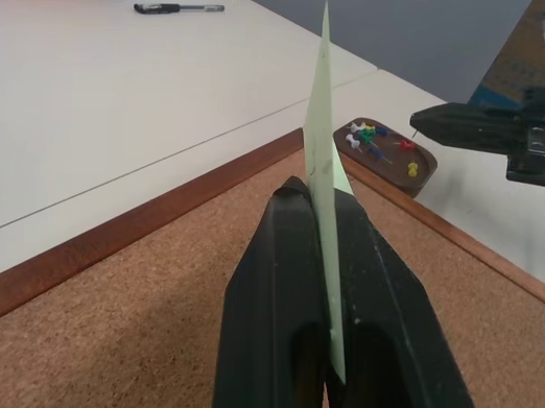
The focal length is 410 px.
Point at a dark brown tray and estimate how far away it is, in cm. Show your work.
Pixel: (393, 168)
Opposite edges: (343, 126), (427, 178)
Span in pixels = √((427 - 343)² + (178 - 126)²) = 99 px
Real span ≈ 8.7 cm
Distance = focal length · real span / span in pixels = 410 · 8.7 / 99 = 36.0 cm
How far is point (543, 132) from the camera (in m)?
0.254
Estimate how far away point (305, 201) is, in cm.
8.1
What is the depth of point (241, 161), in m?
0.278
